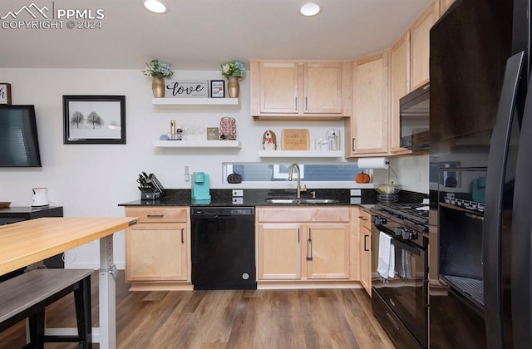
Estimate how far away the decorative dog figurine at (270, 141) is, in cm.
309.2
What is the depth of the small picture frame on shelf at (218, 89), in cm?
308.2
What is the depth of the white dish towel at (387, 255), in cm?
184.8
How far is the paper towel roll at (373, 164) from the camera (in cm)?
264.5
